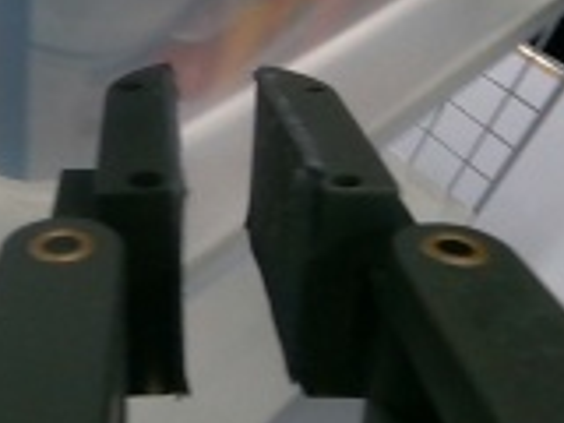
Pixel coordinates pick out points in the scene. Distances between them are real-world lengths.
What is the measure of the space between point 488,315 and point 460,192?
40.2 centimetres

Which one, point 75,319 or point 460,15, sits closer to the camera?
point 75,319

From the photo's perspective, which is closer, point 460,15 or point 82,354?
point 82,354

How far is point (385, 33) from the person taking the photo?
7.62 inches

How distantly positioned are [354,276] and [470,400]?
0.085ft

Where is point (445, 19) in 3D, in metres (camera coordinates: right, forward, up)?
(0.041, 0.201, 0.049)

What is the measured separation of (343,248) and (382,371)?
1.3cm

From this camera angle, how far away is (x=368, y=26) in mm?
194

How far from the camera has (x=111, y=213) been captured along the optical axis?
0.082 meters

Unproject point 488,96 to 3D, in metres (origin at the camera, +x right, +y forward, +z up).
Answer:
(0.133, 0.526, 0.077)

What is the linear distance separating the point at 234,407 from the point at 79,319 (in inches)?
10.61

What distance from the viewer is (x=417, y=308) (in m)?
0.072

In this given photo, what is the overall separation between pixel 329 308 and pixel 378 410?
0.039 feet

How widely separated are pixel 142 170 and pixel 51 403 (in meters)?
0.037

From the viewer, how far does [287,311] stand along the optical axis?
9.4cm

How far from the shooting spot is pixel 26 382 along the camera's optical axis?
0.187 feet

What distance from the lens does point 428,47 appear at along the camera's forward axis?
0.630 ft

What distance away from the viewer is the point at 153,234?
0.084 m

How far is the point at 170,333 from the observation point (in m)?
0.086

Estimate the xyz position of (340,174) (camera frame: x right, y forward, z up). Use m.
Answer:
(0.006, 0.086, 0.004)
